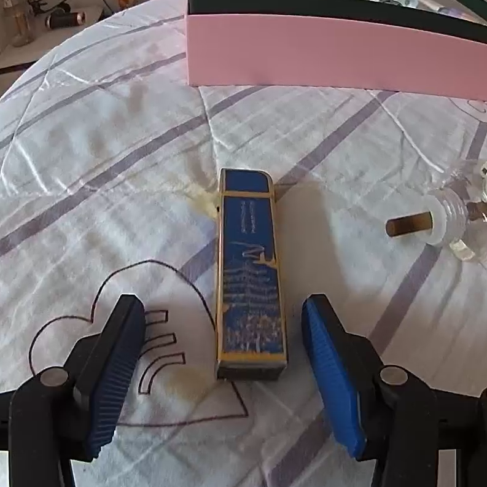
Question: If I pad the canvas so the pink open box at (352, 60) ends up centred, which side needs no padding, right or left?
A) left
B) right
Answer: A

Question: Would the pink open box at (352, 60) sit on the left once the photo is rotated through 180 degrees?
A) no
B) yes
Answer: B

